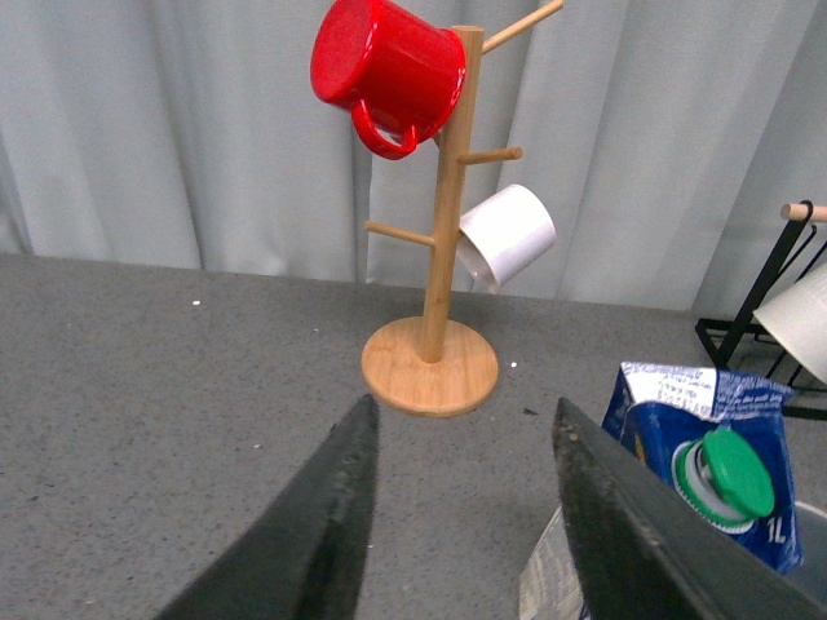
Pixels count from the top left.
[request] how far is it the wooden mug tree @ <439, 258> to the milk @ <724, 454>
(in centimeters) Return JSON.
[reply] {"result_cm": 27.1}
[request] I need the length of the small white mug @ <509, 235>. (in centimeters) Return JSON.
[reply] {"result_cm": 8.8}
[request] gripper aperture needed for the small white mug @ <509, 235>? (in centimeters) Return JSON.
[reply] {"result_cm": 6.1}
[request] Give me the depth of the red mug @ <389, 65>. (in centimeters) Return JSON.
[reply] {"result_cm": 28.3}
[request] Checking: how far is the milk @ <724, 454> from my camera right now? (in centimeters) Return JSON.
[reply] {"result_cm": 17.0}
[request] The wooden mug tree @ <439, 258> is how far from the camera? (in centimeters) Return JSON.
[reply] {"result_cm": 41.2}
